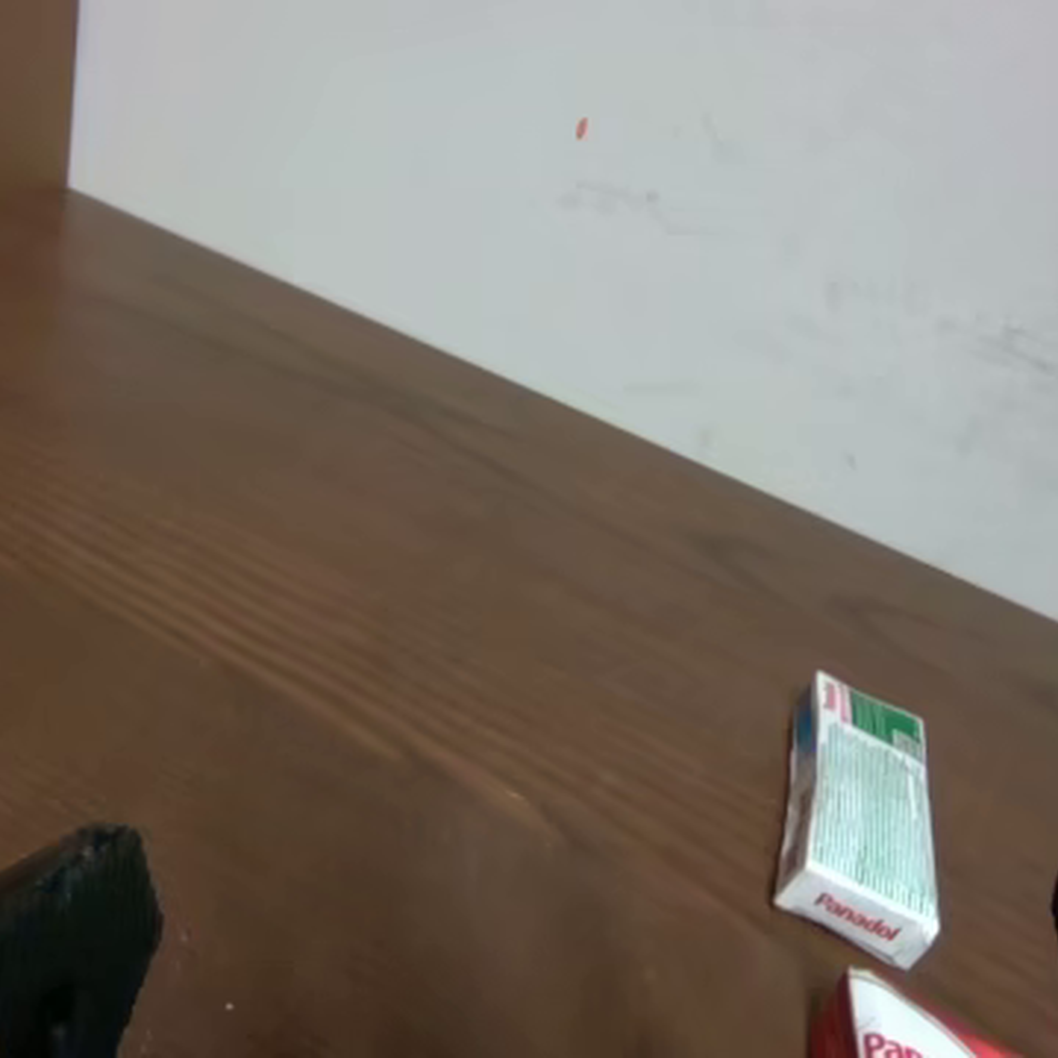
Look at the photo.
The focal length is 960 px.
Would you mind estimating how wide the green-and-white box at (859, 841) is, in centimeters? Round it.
5
